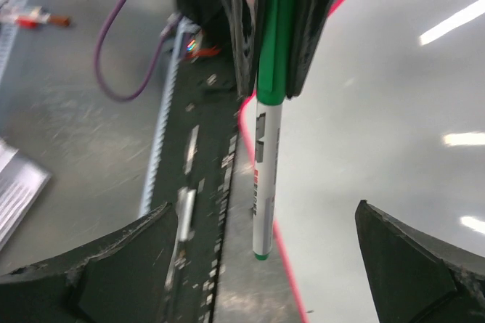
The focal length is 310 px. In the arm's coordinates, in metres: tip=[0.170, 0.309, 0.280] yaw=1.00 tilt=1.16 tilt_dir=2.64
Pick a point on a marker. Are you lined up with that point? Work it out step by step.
Marker: pixel (279, 21)
Spot straight below the gripper: (267, 210)
Error right in the image ≈ 0.015 m
Error up in the image ≈ 0.050 m
Image right, in the arm's axes = (cos(yaw), sin(yaw)) = (cos(1.00), sin(1.00)) = (0.540, 0.841)
Image up, in the arm's axes = (-sin(yaw), cos(yaw)) = (-0.841, 0.540)
Move = error right × image right + error up × image up = 0.015 × (0.540, 0.841) + 0.050 × (-0.841, 0.540) = (-0.034, 0.040) m
Goal = tip + move = (0.170, 0.309) + (-0.034, 0.040) = (0.136, 0.349) m
Length of the move = √((-0.034)² + 0.040²) = 0.052 m
Lined up (within 0.02 m)? 0.052 ≥ 0.02, so no
